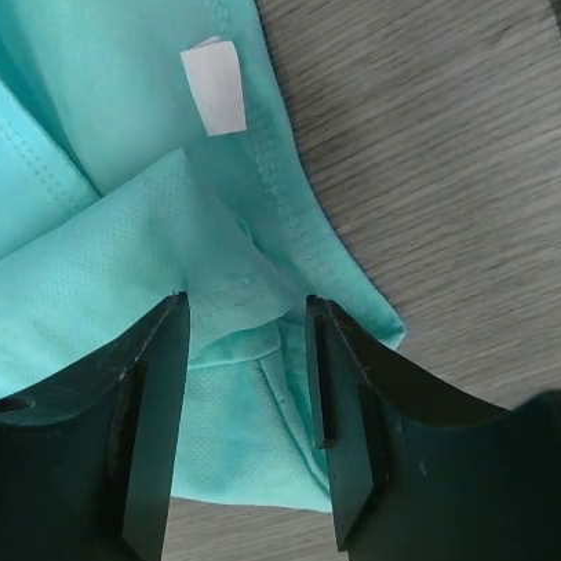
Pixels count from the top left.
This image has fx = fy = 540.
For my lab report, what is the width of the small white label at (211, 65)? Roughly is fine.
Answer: 15 millimeters.
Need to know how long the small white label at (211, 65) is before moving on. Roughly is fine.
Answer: 26 millimeters.
